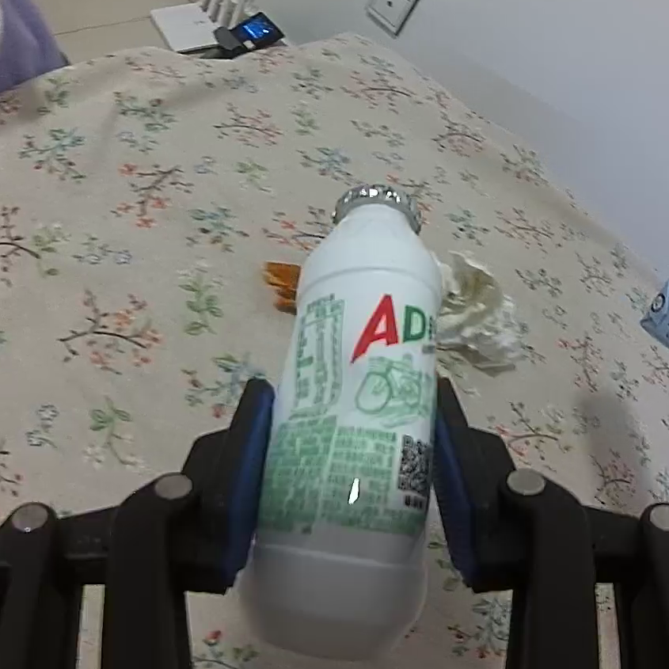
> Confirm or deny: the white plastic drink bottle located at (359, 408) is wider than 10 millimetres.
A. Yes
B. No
A
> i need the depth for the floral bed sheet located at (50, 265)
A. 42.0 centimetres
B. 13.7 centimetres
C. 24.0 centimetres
C
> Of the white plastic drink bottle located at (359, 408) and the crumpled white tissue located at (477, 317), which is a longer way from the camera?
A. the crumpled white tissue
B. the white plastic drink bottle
A
